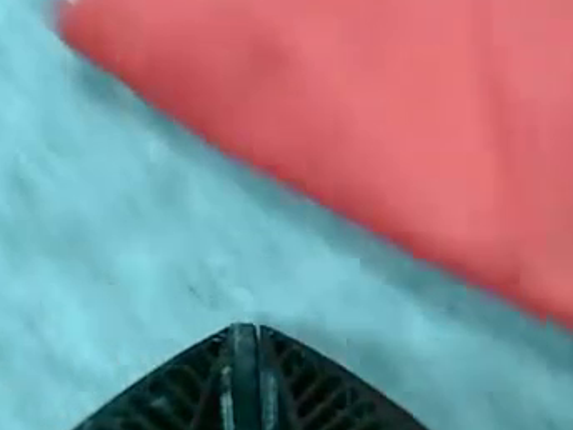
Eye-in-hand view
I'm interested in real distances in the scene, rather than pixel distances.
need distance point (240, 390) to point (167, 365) Around 1.6 centimetres.
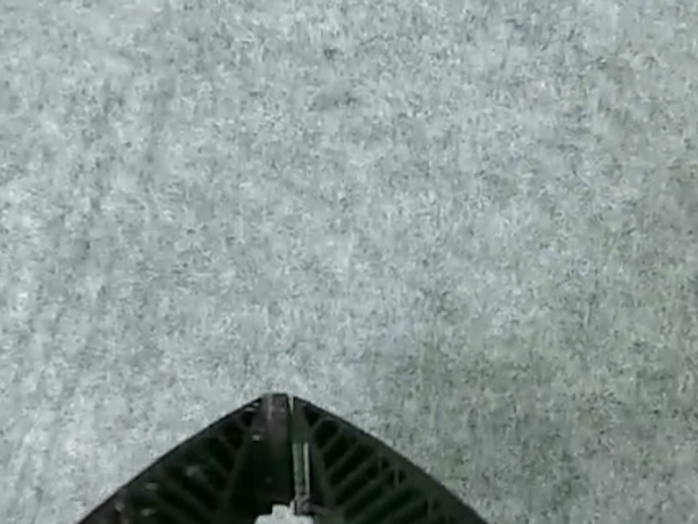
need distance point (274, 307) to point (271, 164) Around 3.7 centimetres.
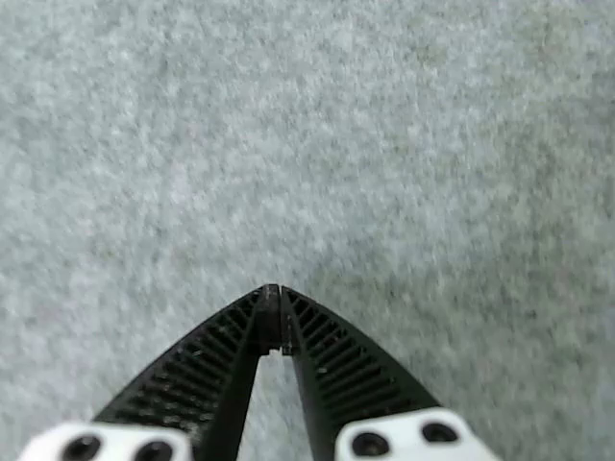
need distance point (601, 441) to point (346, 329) Around 8.4 centimetres.
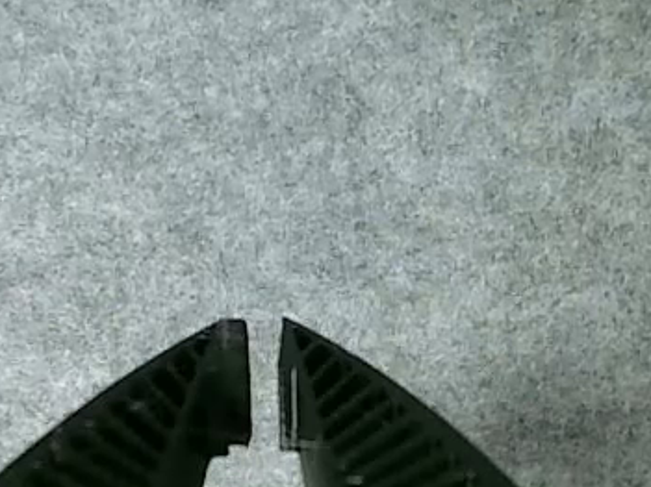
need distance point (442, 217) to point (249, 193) Around 5.7 centimetres.
